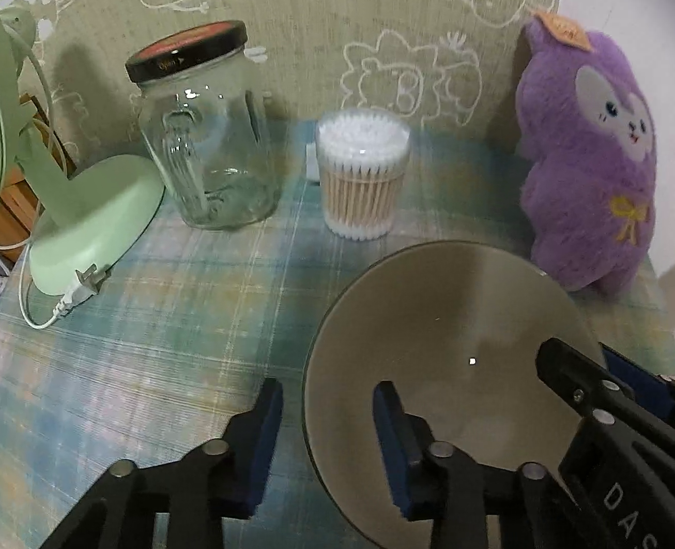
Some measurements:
Query: I'd like to know how much farther pixel (586, 190) is than pixel (410, 436) from where the camera is. Use m. Digits only.
Result: 0.074
Query: How far from the camera would you say pixel (538, 280) is in m? Digits only.
Result: 0.121
Query: Nearer to camera: pixel (385, 517), or pixel (565, 148)?
Result: pixel (385, 517)
Query: I want to know how far pixel (116, 327) is from the camera. Use m. Digits only.
Result: 0.183
Query: Can you estimate how far pixel (565, 148) is from pixel (385, 517) in m? Digits only.
Result: 0.227
Query: Looking at this photo, what's the depth of pixel (577, 401) in m? Digits only.
Result: 0.084
Query: Q: distance between pixel (577, 401) and pixel (410, 436) in m? Digits only.
Result: 0.067
